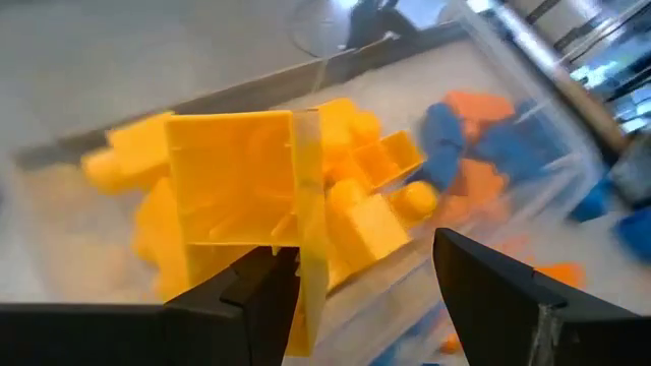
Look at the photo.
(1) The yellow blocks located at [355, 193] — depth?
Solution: 8.4 inches
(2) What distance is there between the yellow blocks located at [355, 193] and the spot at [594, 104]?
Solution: 19.8 inches
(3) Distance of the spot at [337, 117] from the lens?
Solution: 10.4 inches
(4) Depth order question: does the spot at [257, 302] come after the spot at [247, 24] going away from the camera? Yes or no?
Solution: no
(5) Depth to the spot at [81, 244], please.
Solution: 8.2 inches
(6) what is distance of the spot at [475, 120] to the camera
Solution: 14.0 inches
